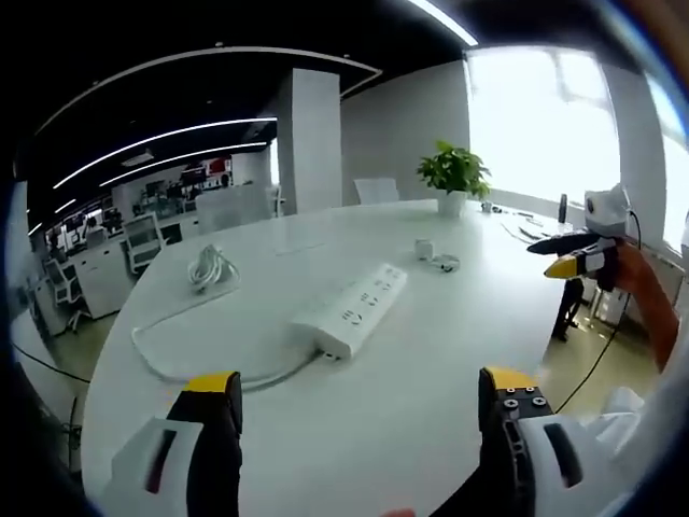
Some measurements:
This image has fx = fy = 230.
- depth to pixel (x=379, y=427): 6.2 in.
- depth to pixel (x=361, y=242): 25.0 in.
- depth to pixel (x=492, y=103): 63.7 in.
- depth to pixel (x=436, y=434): 5.7 in.
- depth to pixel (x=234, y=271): 17.2 in.
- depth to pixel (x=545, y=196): 60.5 in.
